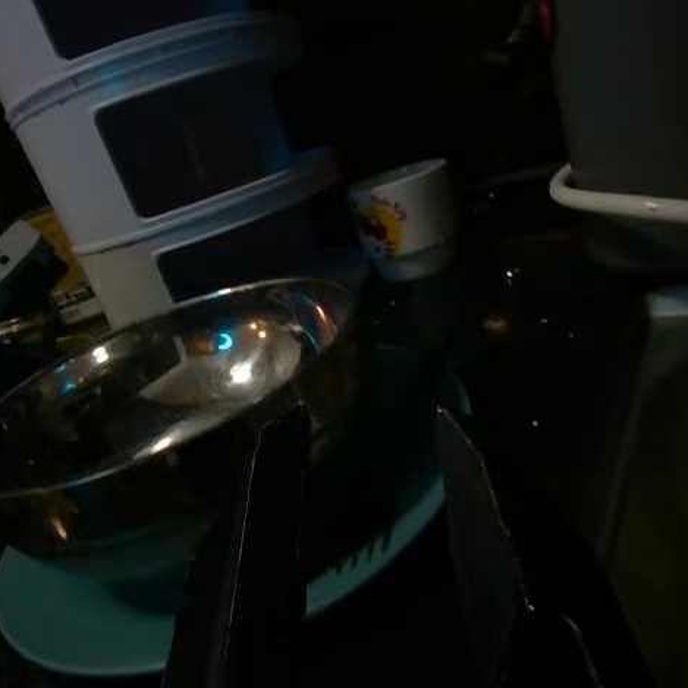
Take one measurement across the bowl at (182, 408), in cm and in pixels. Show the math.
Physical size ≈ 14.7 cm
Endpoints: (15, 546), (335, 284)
Size in pixels = √((335 - 15)² + (546 - 284)²) = 414 px
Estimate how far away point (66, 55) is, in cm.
38.5
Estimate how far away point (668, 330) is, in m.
0.349
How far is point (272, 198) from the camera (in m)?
0.429
